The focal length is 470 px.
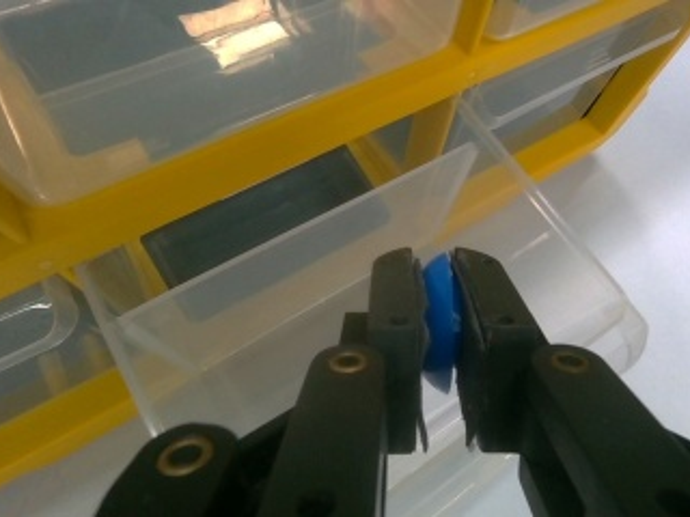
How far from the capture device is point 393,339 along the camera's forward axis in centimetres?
7.6

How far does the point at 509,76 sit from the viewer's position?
0.497 feet

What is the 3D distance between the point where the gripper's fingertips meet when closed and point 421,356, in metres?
0.04

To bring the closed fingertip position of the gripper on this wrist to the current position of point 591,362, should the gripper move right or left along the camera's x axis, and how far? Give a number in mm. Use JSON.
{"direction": "right", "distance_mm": 17}

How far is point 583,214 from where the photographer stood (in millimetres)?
252

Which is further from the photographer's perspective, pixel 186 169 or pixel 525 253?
pixel 525 253

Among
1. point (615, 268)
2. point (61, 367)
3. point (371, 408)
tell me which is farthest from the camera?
point (615, 268)

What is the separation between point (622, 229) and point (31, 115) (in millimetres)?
265

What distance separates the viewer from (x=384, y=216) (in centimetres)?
16.2

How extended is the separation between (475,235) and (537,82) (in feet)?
0.33

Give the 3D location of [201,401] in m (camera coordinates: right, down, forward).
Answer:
(-0.060, 0.061, 0.206)

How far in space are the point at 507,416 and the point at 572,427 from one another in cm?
2.1

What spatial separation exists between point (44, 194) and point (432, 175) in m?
0.10

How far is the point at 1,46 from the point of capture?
0.282ft

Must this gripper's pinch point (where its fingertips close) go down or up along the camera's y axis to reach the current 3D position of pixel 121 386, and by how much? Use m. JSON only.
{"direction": "down", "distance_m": 0.041}

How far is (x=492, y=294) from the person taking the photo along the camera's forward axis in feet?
0.28

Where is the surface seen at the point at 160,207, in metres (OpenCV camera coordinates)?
(-0.043, -0.012, 0.115)

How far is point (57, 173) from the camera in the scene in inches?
4.07

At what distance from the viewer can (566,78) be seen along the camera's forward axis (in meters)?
0.16

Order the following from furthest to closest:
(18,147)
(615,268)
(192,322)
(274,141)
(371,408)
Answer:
1. (615,268)
2. (192,322)
3. (274,141)
4. (18,147)
5. (371,408)

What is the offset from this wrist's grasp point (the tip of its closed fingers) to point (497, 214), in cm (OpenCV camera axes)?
(6.3, -3.2, 13.7)

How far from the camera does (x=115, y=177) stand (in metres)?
0.11

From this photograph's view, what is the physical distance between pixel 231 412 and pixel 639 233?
232 mm

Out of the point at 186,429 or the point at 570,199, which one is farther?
the point at 570,199

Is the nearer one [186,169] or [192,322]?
[186,169]

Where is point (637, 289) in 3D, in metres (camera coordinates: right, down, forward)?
(0.155, 0.017, 0.234)

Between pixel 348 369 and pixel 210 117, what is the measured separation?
72 millimetres
